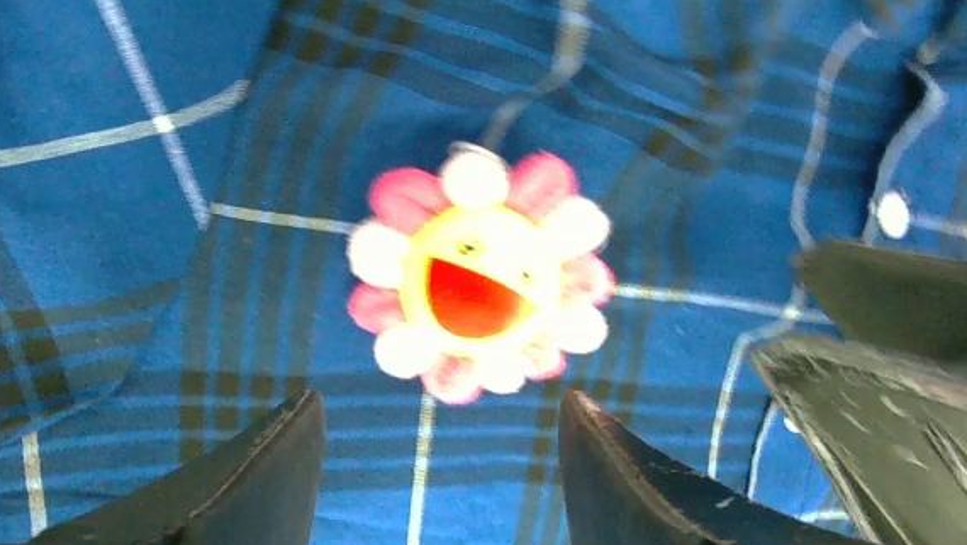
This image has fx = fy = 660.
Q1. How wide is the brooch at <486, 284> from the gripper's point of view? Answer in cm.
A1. 6.7

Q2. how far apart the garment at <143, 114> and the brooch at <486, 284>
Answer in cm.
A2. 9.1

